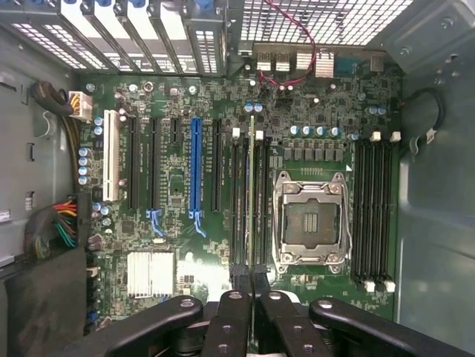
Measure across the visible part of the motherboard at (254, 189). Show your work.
True size: about 31.8 cm
Edges: (83, 190), (396, 189)
Size in the image = sqrt((396 - 83)^2 + (190 - 189)^2) = 313 px
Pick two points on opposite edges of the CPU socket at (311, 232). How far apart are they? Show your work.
True size: about 8.3 cm
Edges: (311, 181), (311, 264)
Size in the image = 264 - 181 = 83 px
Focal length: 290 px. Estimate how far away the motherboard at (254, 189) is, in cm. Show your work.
Depth = focal length * true size / size in the image = 290 * 31.8 / 313 = 29.5 cm
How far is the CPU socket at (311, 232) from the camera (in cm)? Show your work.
Depth = focal length * true size / size in the image = 290 * 8.3 / 83 = 29.0 cm
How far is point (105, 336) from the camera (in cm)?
8.0
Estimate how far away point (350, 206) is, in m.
0.299
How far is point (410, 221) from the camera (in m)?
0.286
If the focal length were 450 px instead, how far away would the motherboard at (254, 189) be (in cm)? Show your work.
Depth = focal length * true size / size in the image = 450 * 31.8 / 313 = 45.7 cm
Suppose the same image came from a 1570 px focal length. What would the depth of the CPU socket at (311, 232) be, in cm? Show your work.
Depth = focal length * true size / size in the image = 1570 * 8.3 / 83 = 157.0 cm
